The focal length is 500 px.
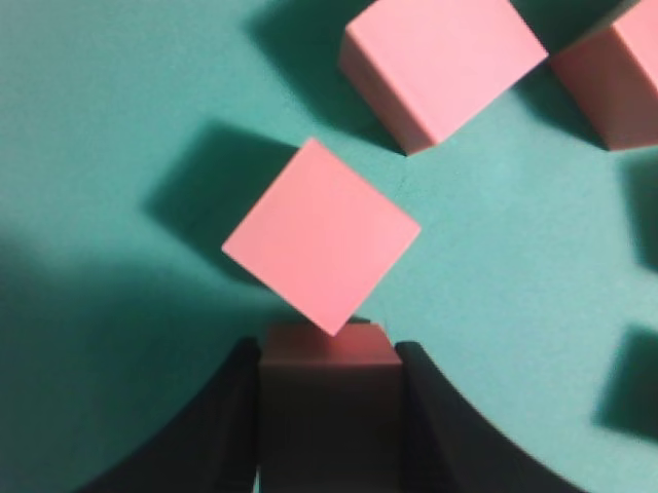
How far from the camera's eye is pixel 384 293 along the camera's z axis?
13.6cm

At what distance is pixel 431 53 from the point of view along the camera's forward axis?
0.101 m

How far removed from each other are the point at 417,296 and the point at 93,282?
0.085 meters

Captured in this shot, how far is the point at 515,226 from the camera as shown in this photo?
13.7 cm

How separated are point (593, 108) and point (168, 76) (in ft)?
0.354

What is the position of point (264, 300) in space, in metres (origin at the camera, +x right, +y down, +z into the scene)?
(-0.018, 0.019, 0.134)

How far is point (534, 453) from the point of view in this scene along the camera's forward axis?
141mm

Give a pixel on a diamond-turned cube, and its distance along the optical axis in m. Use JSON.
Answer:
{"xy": [321, 236], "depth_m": 0.104}

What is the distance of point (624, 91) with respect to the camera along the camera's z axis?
115 mm

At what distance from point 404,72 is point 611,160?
0.072 m

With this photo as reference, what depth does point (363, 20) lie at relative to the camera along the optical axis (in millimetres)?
100

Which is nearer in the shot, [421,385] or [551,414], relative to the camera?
[421,385]

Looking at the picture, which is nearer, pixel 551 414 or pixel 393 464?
pixel 393 464

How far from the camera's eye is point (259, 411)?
0.103m

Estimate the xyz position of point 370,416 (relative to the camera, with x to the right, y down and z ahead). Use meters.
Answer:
(0.008, 0.039, 0.103)

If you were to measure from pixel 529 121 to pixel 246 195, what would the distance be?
0.078m

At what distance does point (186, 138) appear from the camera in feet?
0.428

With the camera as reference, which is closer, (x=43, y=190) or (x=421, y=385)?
(x=421, y=385)
